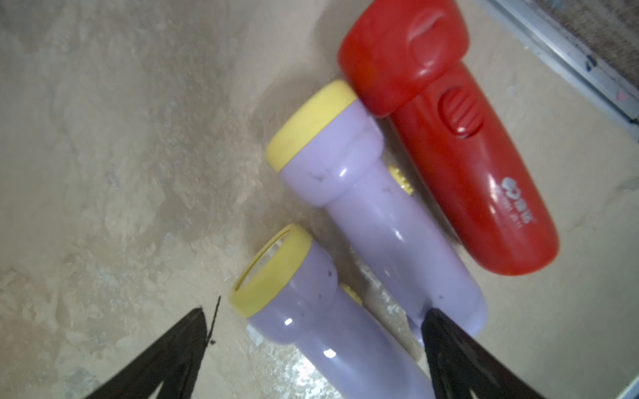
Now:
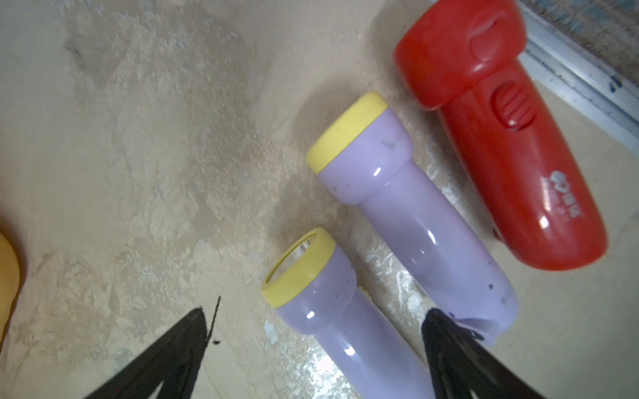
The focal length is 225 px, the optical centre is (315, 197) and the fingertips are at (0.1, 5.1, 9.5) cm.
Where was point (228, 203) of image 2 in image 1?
[200, 189]
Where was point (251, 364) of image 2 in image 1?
[234, 370]
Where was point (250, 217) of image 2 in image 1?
[227, 205]
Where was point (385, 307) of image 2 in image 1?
[371, 307]
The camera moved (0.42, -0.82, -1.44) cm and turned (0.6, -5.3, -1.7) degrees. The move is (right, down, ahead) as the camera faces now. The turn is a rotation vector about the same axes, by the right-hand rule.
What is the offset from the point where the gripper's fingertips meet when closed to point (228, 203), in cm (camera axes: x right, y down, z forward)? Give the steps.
Match in image 1: (200, 189)
Lens distortion: small
Corrected for the turn = (200, 189) rotated by (-0.6, 5.3, 1.7) degrees = (225, 189)
Shift in y = 189 - 203 = -14 px
Pixels from centre = 189 - 197 = -8 px
Depth = (focal length · move down - pixels from centre · move ahead) / shift = (225 · (-0.82) - (-8) · (-1.44)) / (-14) = (-184.5 - 11.52) / (-14) = -196.02 / (-14) = 14.0 cm
Right of the camera = (x - centre x) · depth / focal length = (228 - 315) · 14.0 / 225 = -5.4 cm
Down from the camera = (y - centre y) · depth / focal length = (203 - 197) · 14.0 / 225 = 0.4 cm
Offset = (right, down, depth) - fingertips = (-5.4, 0.4, 14.0) - (0.1, 5.1, 9.5) = (-5.5, -4.7, 4.5) cm
Would closing now pinch that exact spot? no
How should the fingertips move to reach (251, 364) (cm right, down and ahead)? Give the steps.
Match in image 1: (234, 370)
Lens distortion: small
Corrected for the turn = (234, 370) rotated by (-0.6, 5.3, 1.7) degrees = (251, 366)
Shift in y = 366 - 364 = 2 px, too small to triangulate
Estimated depth ≈ 16.2 cm
Right of the camera ≈ -4.6 cm
Down from the camera ≈ 11.2 cm
Offset = (right, down, depth) - fingertips = (-4.6, 11.2, 16.2) - (0.1, 5.1, 9.5) = (-4.7, 6.1, 6.7) cm
Would closing now pinch that exact spot? no
